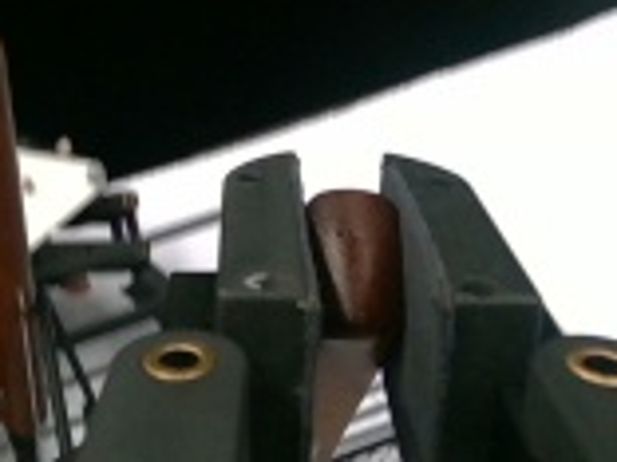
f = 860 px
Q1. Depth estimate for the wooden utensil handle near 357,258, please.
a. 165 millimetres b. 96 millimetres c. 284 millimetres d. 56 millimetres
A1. b

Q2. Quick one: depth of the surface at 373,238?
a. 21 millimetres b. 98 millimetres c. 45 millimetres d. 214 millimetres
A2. b

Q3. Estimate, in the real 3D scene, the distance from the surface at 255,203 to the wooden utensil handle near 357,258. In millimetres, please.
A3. 13 millimetres.

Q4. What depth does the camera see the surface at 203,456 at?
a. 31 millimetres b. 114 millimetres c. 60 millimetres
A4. c

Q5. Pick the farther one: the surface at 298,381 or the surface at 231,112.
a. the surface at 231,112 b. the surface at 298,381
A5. a

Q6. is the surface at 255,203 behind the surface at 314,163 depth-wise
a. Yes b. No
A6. b

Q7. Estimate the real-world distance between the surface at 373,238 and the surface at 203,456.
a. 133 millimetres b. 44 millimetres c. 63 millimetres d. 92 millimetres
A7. b

